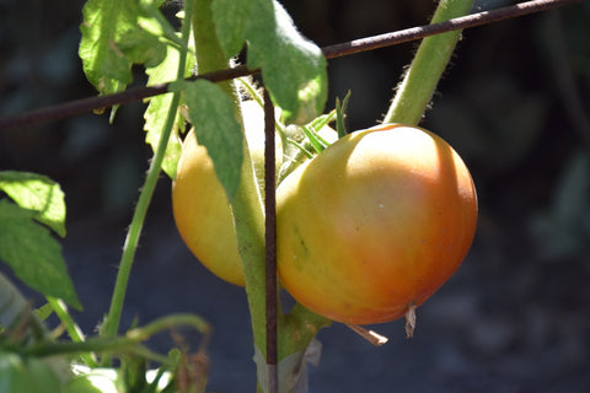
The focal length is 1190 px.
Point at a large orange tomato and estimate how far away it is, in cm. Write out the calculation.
Pixel: (375, 222)
Endpoints: (289, 291), (459, 156)
Span in the image = √((459 − 289)² + (291 − 156)²) = 217 px
Actual span ≈ 7.8 cm
Distance from the camera = focal length × actual span / span in the image = 1190 × 7.8 / 217 = 42.8 cm
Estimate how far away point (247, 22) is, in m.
0.391
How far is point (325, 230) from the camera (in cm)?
42.6
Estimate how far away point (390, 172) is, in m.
0.424
